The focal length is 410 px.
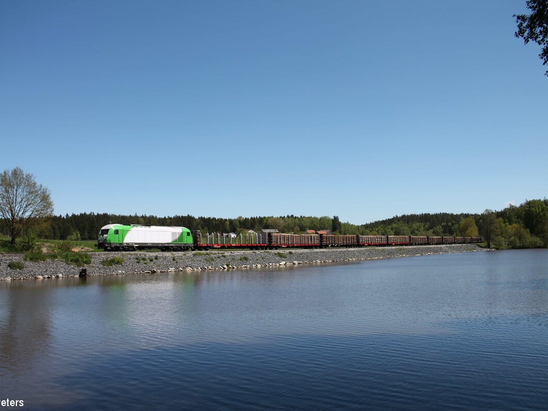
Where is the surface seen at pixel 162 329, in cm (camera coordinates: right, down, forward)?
(-442, 492, 1639)

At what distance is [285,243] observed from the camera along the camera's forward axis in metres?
73.4

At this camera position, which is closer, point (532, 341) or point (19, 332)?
point (532, 341)

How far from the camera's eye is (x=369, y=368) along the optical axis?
36.4 feet

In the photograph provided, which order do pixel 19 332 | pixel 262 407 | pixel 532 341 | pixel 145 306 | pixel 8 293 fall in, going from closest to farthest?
pixel 262 407 → pixel 532 341 → pixel 19 332 → pixel 145 306 → pixel 8 293

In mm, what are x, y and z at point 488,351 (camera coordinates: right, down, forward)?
(6523, 4451, 12508)

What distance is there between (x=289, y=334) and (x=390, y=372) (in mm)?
5184

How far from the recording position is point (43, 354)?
12980 mm

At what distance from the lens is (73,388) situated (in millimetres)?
10002

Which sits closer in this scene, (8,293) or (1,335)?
(1,335)

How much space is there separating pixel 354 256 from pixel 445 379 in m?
64.8

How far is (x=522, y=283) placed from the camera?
30.7 metres

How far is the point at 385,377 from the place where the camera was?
10.3m

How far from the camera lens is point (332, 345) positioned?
44.7 ft

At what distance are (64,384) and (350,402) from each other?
23.1 ft

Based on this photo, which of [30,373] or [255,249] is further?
[255,249]

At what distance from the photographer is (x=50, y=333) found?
15.8 meters

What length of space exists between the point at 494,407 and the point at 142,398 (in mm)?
7567

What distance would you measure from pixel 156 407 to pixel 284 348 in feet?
17.5

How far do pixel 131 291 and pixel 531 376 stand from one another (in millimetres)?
23974

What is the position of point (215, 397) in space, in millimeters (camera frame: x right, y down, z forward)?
(-1311, 4341, 9337)

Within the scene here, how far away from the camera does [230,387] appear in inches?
392

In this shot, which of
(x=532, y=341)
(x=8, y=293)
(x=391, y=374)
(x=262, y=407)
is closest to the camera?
(x=262, y=407)
